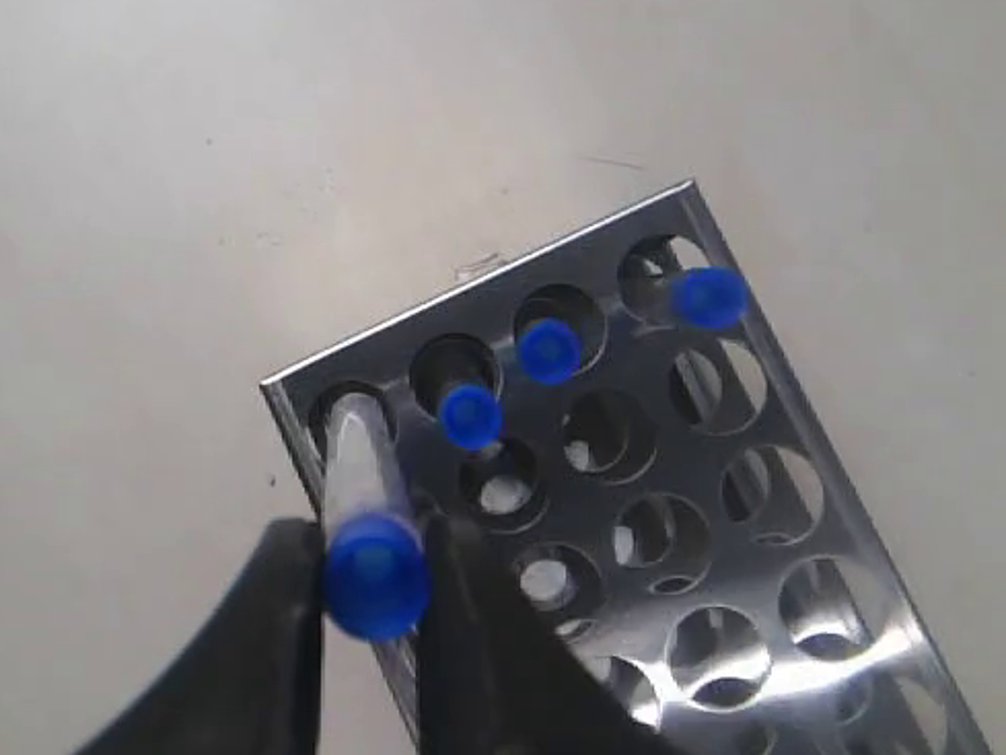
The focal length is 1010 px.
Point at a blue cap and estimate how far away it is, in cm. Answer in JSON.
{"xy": [375, 570], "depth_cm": 11.0}
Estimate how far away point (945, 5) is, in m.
0.312
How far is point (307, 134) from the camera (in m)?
0.323
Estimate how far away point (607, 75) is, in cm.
31.8
